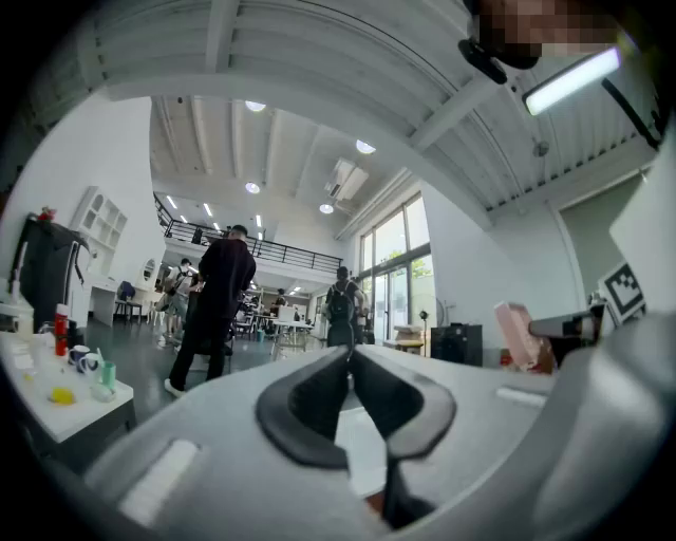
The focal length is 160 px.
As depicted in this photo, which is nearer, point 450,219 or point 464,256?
point 464,256

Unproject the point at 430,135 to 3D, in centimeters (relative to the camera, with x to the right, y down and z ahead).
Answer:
(74.4, -113.7, 105.3)

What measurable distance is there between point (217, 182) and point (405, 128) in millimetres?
7375

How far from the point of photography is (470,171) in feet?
4.888

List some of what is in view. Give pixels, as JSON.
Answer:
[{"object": "soap dish", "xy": [514, 334]}]

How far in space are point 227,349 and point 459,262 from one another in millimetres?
3581

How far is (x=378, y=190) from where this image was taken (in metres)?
4.927

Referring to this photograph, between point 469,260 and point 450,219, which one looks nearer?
point 469,260

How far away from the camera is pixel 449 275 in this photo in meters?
2.666

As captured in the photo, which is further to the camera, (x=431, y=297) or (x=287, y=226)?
(x=287, y=226)

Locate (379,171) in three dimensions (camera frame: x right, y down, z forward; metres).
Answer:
(1.131, -3.065, 4.654)

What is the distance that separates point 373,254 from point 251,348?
4.575 m

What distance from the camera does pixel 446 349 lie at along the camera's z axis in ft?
5.884

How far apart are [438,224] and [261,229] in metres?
6.983

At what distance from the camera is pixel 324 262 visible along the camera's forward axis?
21.372ft

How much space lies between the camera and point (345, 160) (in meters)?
4.033

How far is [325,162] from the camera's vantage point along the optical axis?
463.9cm

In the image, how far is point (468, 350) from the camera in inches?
60.23
